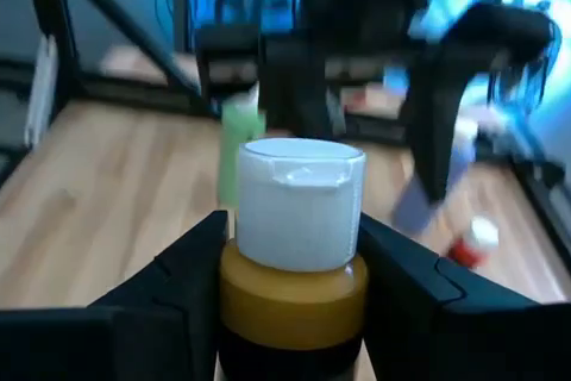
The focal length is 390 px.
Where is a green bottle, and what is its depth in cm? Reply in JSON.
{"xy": [243, 120], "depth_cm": 42.0}
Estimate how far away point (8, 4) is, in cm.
266.8
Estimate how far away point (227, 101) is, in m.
0.24
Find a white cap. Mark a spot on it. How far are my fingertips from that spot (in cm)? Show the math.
Where the fingertips would meet: pixel (293, 229), depth ≈ 10.9 cm
White cap: pixel (481, 236), depth ≈ 38.6 cm
Ahead = object depth − fingertip depth = 38.6 − 10.9 = 27.7 cm
Right of the fingertips ≈ 21.5 cm
Down from the fingertips ≈ 5.5 cm
Distance = √(ahead² + right² + down²) = √(27.7² + 21.5² + 5.5²) = 35.5 cm
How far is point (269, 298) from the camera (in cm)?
7.1
